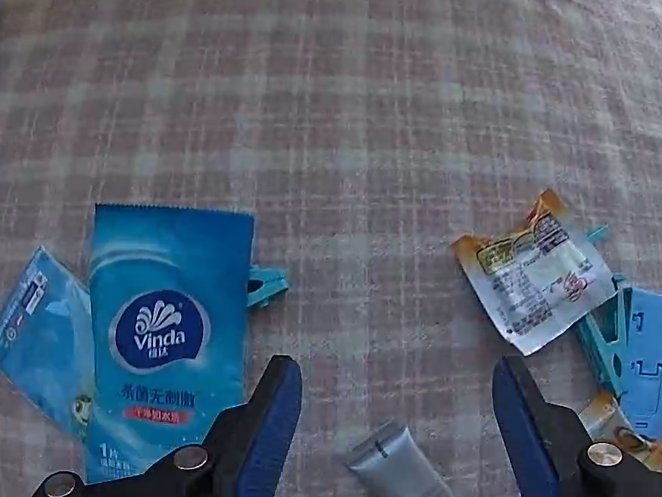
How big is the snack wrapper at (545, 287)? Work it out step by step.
Real span ≈ 5.0 cm
Opposite edges: (509, 232), (571, 325)
Span in the image = √((571 - 509)² + (325 - 232)²) = 112 px
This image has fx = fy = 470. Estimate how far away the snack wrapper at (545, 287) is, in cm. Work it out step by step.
Distance from the camera = focal length · real span / span in the image = 470 · 5.0 / 112 = 21.0 cm
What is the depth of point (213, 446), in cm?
7.9
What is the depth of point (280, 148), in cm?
19.9
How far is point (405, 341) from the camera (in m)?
0.19
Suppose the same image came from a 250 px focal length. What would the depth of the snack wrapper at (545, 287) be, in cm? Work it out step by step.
Distance from the camera = focal length · real span / span in the image = 250 · 5.0 / 112 = 11.2 cm
